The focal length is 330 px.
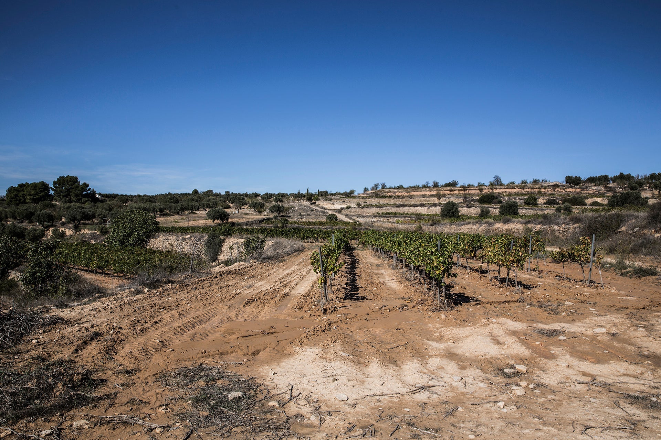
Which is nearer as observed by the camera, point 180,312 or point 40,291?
point 180,312

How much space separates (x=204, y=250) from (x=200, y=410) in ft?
91.8

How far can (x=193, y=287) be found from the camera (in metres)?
13.4

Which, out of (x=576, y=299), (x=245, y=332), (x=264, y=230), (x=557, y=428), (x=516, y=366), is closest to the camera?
(x=557, y=428)

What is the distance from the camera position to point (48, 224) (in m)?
54.0

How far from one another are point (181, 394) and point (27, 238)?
163ft

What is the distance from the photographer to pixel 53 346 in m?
6.90

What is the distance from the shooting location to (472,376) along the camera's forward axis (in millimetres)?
5953

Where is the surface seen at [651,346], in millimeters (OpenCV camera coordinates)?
(6291, 2483, 6512)

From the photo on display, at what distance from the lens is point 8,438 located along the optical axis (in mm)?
4125

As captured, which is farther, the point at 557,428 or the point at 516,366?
the point at 516,366

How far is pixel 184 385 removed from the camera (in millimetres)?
5621

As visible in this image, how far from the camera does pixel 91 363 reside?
247 inches

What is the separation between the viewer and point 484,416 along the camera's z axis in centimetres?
457

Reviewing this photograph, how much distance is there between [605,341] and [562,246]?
20.7m

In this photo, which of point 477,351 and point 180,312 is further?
point 180,312

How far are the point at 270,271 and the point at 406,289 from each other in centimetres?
810

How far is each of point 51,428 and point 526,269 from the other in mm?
18519

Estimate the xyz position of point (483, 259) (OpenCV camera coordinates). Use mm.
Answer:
(7648, 1953, 16625)

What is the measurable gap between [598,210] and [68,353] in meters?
43.3

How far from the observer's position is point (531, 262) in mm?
19109

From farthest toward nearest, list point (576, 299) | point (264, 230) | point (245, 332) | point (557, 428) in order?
point (264, 230), point (576, 299), point (245, 332), point (557, 428)

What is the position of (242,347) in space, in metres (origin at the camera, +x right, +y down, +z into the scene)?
(-1.96, 2.87, 7.46)
